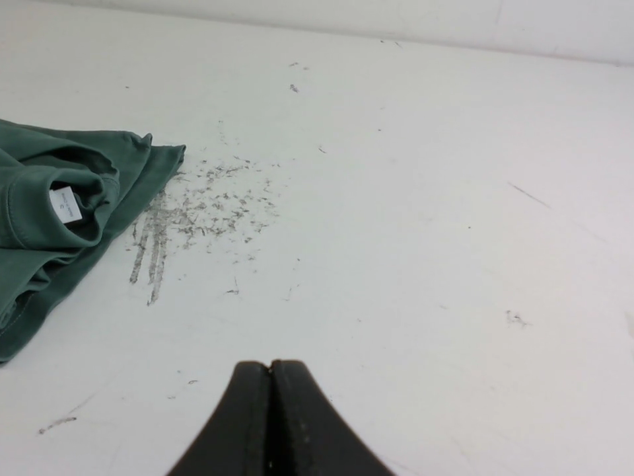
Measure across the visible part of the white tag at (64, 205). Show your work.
Physical size ~ 2.0 cm
Opposite edges: (59, 189), (71, 222)
Size in the image = sqrt((71 - 59)**2 + (222 - 189)**2) = 35 px
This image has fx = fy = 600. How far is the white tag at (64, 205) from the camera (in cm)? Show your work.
Distance = focal length * physical size / size in the image = 600 * 2.0 / 35 = 34.3 cm
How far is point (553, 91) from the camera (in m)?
0.63
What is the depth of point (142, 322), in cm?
32.8
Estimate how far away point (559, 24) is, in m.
0.71
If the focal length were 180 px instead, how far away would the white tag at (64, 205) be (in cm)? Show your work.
Distance = focal length * physical size / size in the image = 180 * 2.0 / 35 = 10.3 cm
